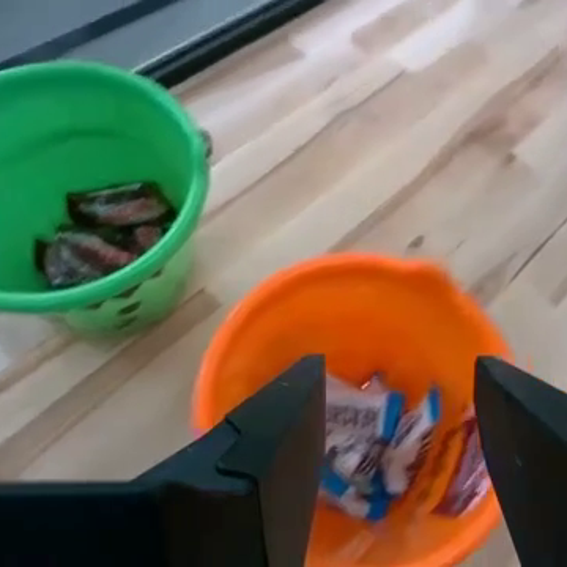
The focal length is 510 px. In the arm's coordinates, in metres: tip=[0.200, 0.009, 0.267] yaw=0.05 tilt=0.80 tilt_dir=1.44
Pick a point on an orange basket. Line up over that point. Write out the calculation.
Orange basket: pixel (370, 309)
Going straight down, the gripper lands at: (300, 482)
Error right in the image: about 0.032 m
Error up in the image: about 0.095 m
Image right, in the arm's axes = (cos(yaw), sin(yaw)) = (cos(0.05), sin(0.05)) = (0.999, 0.050)
Image up, in the arm's axes = (-sin(yaw), cos(yaw)) = (-0.050, 0.999)
Move = error right * image right + error up * image up = 0.032 * (0.999, 0.050) + 0.095 * (-0.050, 0.999) = (0.027, 0.097) m
Target = tip + move = (0.200, 0.009) + (0.027, 0.097) = (0.227, 0.106) m
Distance to move = sqrt(0.027^2 + 0.097^2) = 0.101 m
Lined up to begin with (within 0.02 m)? 0.101 >= 0.02, so no
